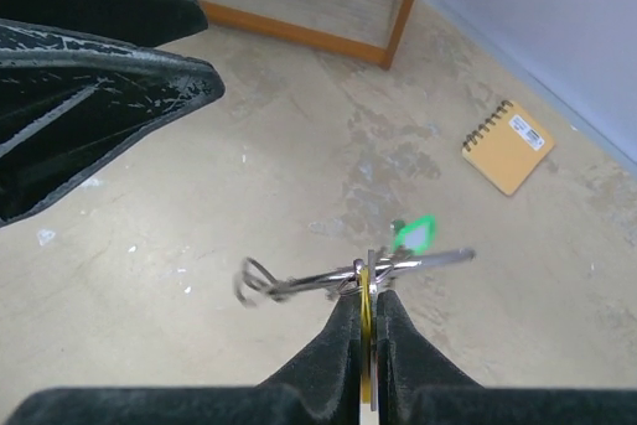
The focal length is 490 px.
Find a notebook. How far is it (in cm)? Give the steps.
Location: (507, 146)
Opposite edges: (484, 124), (533, 168)
Size in pixels = sqrt((533 - 484)**2 + (168 - 124)**2) = 66 px
Physical size ~ 8.1 cm
Depth = focal length * physical size / size in pixels = 490 * 8.1 / 66 = 60.1 cm
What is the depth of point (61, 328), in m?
0.47
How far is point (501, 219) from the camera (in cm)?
58.4
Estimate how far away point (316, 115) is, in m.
0.57
